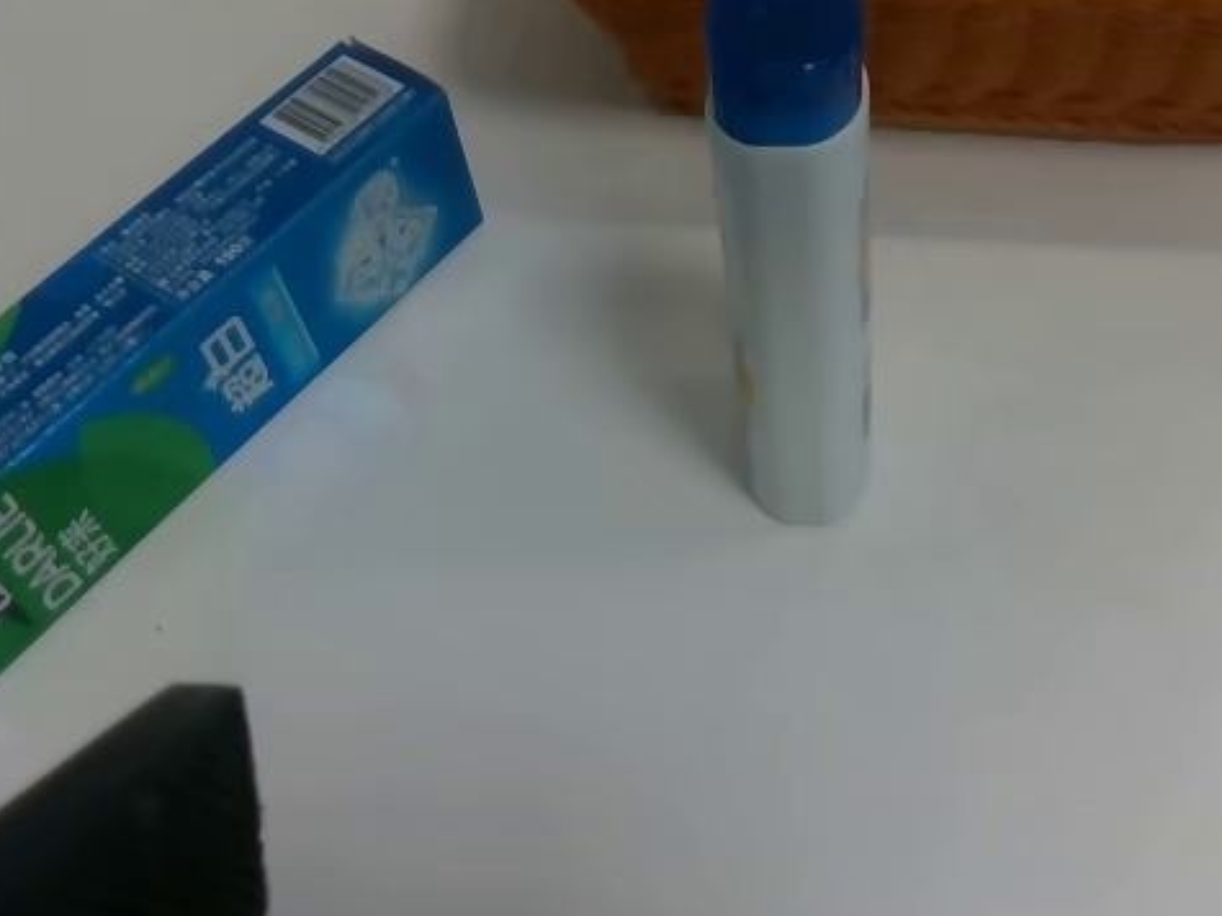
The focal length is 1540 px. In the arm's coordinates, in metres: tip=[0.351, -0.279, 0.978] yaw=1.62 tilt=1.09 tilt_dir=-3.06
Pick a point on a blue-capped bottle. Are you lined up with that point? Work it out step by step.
Blue-capped bottle: pixel (793, 250)
Where the gripper would land if lowered straight down: below the image
Offset right in the image ≈ -0.005 m
Offset up in the image ≈ 0.185 m
Image right, in the arm's axes = (cos(yaw), sin(yaw)) = (cos(1.62), sin(1.62)) = (-0.049, 0.999)
Image up, in the arm's axes = (-sin(yaw), cos(yaw)) = (-0.999, -0.049)
Move = offset right × image right + offset up × image up = -0.005 × (-0.049, 0.999) + 0.185 × (-0.999, -0.049) = (-0.185, -0.014) m
Target = tip + move = (0.351, -0.279) + (-0.185, -0.014) = (0.166, -0.293) m
Distance to move = √((-0.185)² + (-0.014)²) = 0.186 m
Lined up (within 0.02 m)? 0.186 ≥ 0.02, so no
